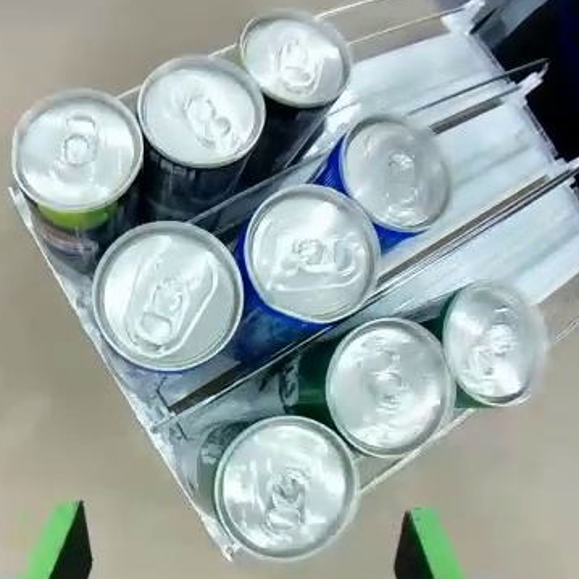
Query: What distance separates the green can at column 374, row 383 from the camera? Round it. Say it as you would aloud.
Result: twenty-one centimetres
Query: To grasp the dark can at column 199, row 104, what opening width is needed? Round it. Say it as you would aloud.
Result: four centimetres
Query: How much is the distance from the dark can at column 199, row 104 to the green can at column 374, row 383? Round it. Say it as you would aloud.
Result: thirteen centimetres
